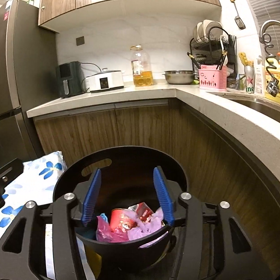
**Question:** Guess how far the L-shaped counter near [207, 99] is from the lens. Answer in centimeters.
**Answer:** Its depth is about 33.2 centimeters.

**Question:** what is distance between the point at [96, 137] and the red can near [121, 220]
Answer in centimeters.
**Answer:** It comes to 58.0 centimeters.

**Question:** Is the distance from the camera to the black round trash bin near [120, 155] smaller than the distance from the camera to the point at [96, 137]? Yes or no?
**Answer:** yes

